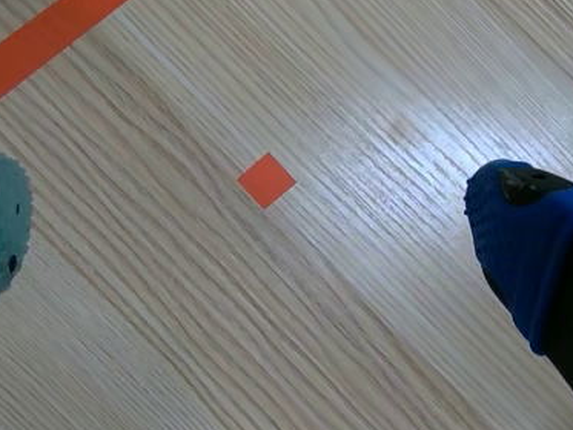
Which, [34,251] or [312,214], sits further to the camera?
[312,214]

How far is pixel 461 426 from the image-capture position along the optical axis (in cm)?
27.8

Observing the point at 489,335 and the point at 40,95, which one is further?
the point at 489,335

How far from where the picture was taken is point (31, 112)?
26.2cm

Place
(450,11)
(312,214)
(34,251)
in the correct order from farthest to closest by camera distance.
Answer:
1. (450,11)
2. (312,214)
3. (34,251)

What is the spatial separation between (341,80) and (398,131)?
37 mm

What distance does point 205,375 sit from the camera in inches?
10.30

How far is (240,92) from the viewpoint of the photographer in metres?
0.279

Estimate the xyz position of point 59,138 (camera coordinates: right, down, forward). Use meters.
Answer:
(-0.099, -0.033, 0.262)

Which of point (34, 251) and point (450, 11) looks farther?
point (450, 11)

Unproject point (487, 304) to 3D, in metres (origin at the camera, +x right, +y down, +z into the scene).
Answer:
(0.096, 0.042, 0.287)

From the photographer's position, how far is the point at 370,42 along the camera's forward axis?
0.293 meters

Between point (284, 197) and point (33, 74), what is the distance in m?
0.124

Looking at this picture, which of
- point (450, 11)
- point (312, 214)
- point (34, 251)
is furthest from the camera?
point (450, 11)

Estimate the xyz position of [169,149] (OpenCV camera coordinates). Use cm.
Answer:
(-5.2, -3.0, 27.0)

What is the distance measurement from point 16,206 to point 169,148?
16.0 cm

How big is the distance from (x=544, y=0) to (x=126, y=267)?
0.840ft

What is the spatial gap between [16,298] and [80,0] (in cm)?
13.5

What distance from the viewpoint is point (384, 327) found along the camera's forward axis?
0.910ft

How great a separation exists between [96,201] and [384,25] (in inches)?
6.42

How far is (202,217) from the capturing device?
0.269 meters

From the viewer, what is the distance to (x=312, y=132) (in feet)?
0.927

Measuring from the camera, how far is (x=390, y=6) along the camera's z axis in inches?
11.73
